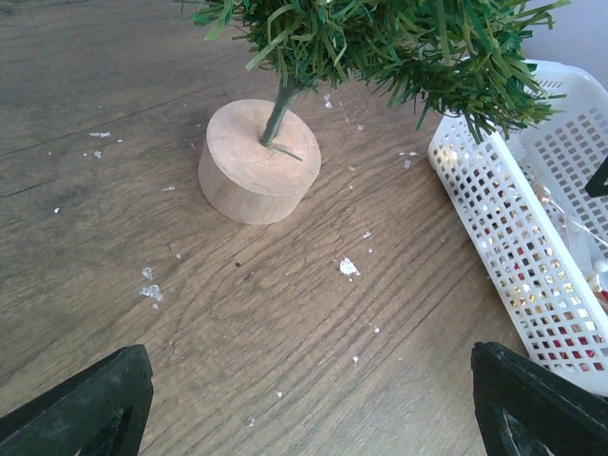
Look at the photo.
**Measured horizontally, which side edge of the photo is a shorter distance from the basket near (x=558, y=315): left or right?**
right

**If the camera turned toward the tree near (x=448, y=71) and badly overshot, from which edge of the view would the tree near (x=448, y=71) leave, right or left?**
left

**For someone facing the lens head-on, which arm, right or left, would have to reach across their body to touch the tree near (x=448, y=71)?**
right

